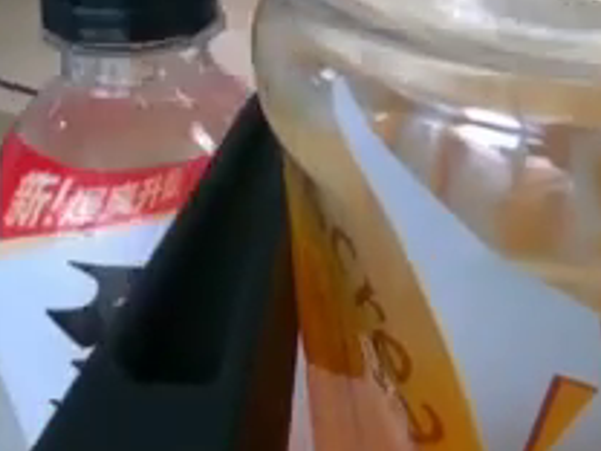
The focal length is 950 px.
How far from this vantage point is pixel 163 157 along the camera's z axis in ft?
0.565

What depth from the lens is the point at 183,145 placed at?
17.3 cm

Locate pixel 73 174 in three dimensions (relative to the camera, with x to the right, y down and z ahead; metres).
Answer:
(-0.039, -0.009, 0.173)

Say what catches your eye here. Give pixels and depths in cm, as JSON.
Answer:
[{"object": "pink bottle", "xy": [108, 163], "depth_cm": 17.2}]

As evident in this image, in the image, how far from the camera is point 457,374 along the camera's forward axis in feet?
0.279

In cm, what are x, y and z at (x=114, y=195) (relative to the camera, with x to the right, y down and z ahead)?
(-3.2, -0.6, 17.1)

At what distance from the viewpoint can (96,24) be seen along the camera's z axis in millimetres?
171

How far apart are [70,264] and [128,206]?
14mm

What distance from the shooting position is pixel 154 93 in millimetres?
175

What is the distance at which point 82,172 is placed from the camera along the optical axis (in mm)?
173

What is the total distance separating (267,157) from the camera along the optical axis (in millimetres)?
107

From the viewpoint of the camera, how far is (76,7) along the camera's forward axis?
0.172 meters
